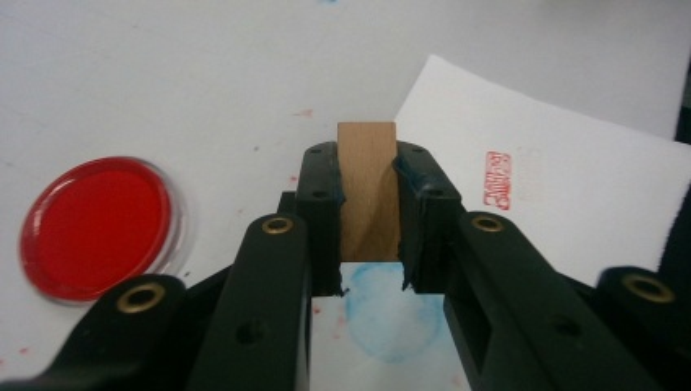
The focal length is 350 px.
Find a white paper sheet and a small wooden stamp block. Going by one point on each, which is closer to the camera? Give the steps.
White paper sheet: pixel (572, 196), depth ≈ 18.5 cm
Small wooden stamp block: pixel (367, 191), depth ≈ 10.2 cm
Depths: 10.2 < 18.5
Closer to the camera: small wooden stamp block
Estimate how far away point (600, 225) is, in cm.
17.8
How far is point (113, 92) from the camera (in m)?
0.225
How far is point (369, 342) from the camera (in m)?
0.163
